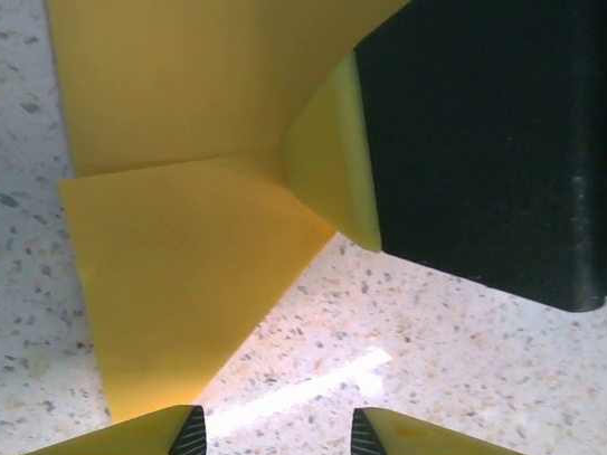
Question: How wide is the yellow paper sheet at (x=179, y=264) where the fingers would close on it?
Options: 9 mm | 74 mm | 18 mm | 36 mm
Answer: 74 mm

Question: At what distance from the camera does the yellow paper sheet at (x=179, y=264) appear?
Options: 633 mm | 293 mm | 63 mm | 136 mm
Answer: 136 mm

